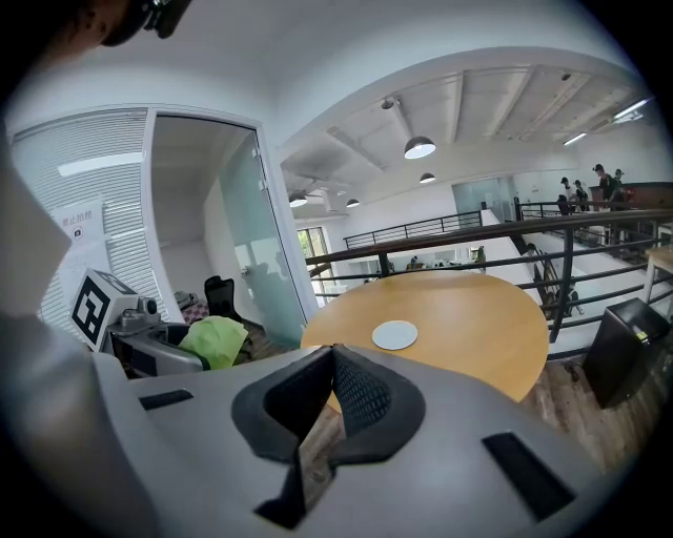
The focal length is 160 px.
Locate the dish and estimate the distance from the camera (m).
(395,334), 0.51 m
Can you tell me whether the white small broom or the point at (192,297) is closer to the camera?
no white small broom in this image
